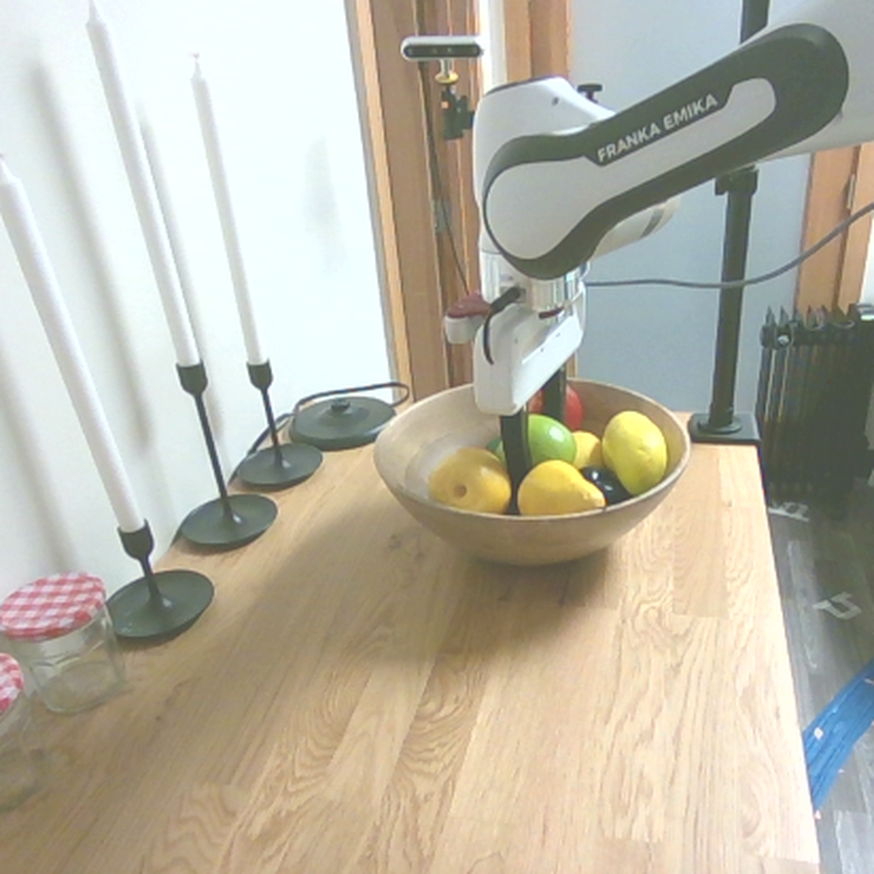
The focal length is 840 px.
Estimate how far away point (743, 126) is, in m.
0.487
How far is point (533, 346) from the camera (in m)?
0.737
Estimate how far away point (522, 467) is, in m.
0.785
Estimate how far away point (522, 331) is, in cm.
70.4
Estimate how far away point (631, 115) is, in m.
0.519
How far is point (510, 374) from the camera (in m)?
0.693
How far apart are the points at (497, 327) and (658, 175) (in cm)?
20.3
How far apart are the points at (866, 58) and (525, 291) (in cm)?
31.4
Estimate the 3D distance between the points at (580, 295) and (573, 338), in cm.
4.2
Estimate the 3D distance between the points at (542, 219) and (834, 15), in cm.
20.2
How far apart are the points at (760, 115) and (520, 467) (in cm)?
38.3
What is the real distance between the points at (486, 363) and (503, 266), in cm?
8.6
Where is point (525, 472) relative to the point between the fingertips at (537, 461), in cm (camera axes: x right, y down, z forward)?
-1.6, 1.1, -4.8
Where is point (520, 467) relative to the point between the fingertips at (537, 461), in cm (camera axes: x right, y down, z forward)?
-2.0, 0.7, -5.0
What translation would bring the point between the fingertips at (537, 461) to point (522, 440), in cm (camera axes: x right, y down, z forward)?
-1.9, -1.7, -7.2
